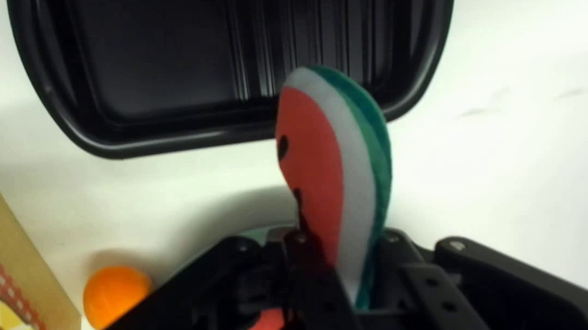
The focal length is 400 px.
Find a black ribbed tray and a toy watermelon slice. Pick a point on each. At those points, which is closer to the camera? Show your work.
Black ribbed tray: at (157, 52), depth ≈ 26.4 cm
Toy watermelon slice: at (317, 156), depth ≈ 13.5 cm
Comparison: 13.5 < 26.4
Closer to the camera: toy watermelon slice
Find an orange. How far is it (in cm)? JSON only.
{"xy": [116, 297], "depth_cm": 30.0}
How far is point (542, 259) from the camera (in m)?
0.337
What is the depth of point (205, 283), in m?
0.104
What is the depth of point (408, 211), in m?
0.317
